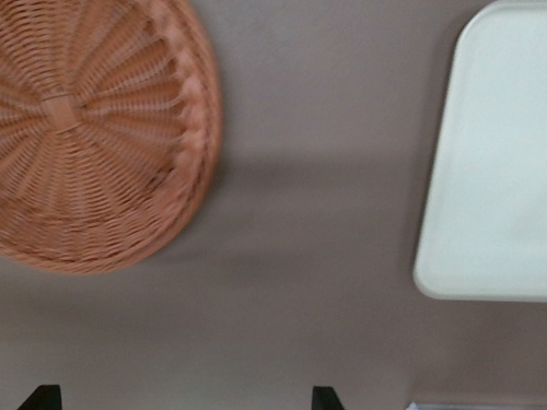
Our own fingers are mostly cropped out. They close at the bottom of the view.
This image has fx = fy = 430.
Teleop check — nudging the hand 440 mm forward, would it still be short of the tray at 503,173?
no
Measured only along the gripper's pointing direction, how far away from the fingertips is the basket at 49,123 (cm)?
25.7 cm
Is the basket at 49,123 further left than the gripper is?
yes
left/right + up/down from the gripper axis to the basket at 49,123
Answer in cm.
14.7 cm left, 13.5 cm up
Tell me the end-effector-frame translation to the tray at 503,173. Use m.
0.276 m right, 0.089 m up, 0.246 m forward
